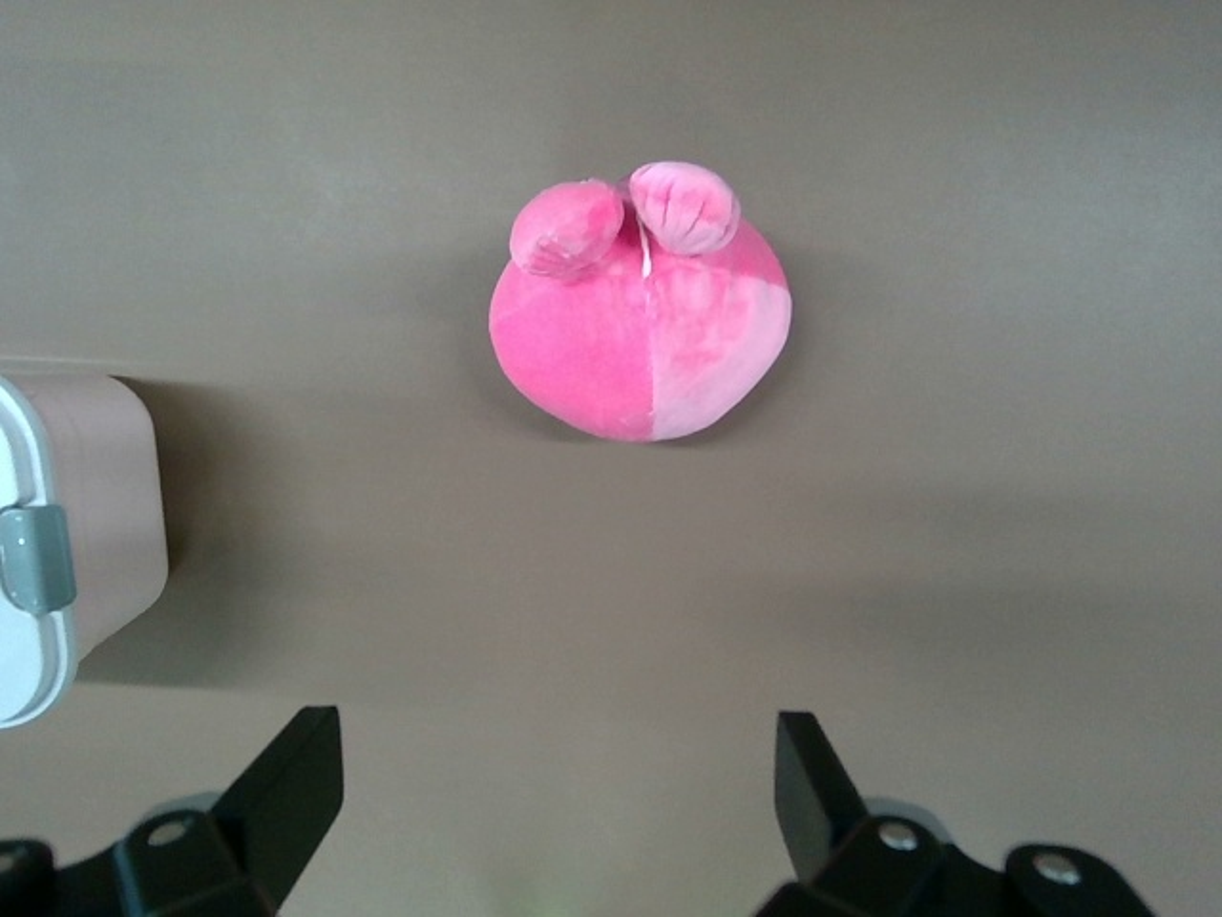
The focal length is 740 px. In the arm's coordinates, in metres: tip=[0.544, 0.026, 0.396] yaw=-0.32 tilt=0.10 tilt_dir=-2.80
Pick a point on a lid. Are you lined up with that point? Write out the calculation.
Lid: at (35, 554)
Going straight down, the gripper lands at: (637, 448)
Offset right in the picture ≈ -0.347 m
Offset up in the picture ≈ -0.038 m
Picture right, in the arm's axes = (cos(yaw), sin(yaw)) = (cos(-0.32), sin(-0.32)) = (0.949, -0.315)
Picture up, in the arm's axes = (-sin(yaw), cos(yaw)) = (0.315, 0.949)
Move = offset right · picture right + offset up · picture up = -0.347 · (0.949, -0.315) + (-0.038) · (0.315, 0.949) = (-0.341, 0.073) m
Goal = tip + move = (0.544, 0.026) + (-0.341, 0.073) = (0.203, 0.099) m
Length of the move = √((-0.341)² + 0.073²) = 0.349 m
Lined up (within 0.02 m)? 0.349 ≥ 0.02, so no
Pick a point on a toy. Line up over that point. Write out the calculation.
Toy: at (638, 314)
Going straight down, the gripper lands at: (637, 448)
Offset right in the picture ≈ 0.006 m
Offset up in the picture ≈ 0.095 m
Picture right, in the arm's axes = (cos(yaw), sin(yaw)) = (cos(-0.32), sin(-0.32)) = (0.949, -0.315)
Picture up, in the arm's axes = (-sin(yaw), cos(yaw)) = (0.315, 0.949)
Move = offset right · picture right + offset up · picture up = 0.006 · (0.949, -0.315) + 0.095 · (0.315, 0.949) = (0.036, 0.088) m
Goal = tip + move = (0.544, 0.026) + (0.036, 0.088) = (0.580, 0.114) m
Length of the move = √(0.036² + 0.088²) = 0.095 m
Lined up already (within 0.02 m)? 0.095 ≥ 0.02, so no
